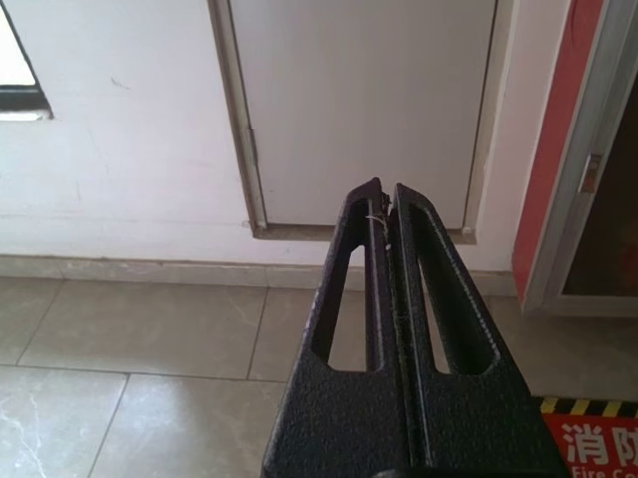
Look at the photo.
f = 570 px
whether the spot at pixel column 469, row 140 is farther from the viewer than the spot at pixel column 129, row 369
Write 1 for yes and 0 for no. 0
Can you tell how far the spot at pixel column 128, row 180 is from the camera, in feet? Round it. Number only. 5
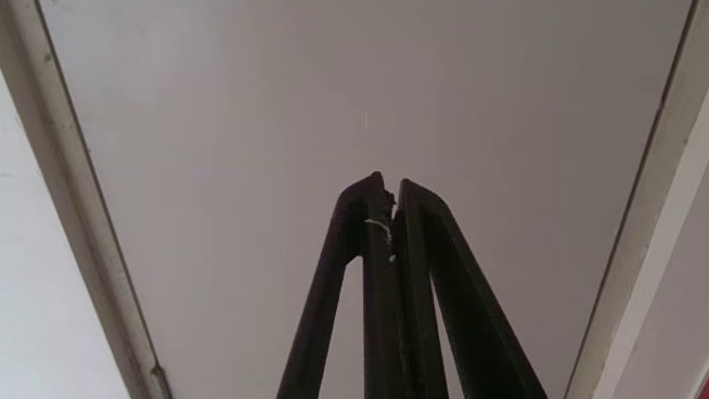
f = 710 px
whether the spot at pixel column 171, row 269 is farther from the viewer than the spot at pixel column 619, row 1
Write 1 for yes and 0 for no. 1
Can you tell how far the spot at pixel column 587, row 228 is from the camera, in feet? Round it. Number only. 2
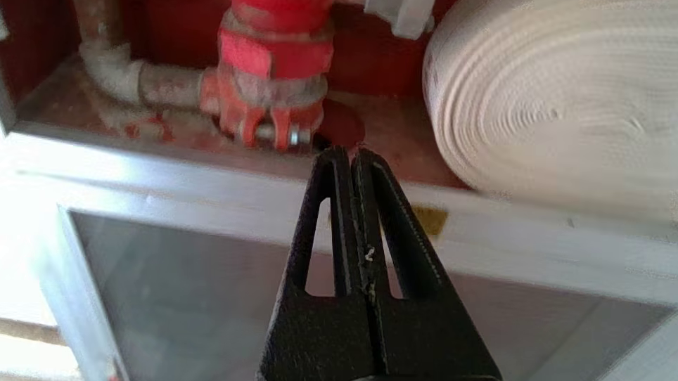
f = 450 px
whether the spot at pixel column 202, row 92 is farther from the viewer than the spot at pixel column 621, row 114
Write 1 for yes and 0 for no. 1
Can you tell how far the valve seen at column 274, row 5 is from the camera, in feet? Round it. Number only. 1
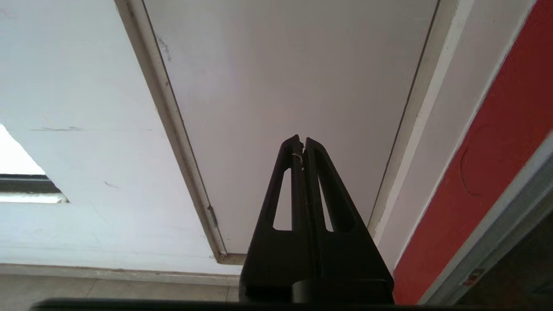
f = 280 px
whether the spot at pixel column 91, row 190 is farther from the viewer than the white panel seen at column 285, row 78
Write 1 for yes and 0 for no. 1
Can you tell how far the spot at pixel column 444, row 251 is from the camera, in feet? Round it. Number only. 2
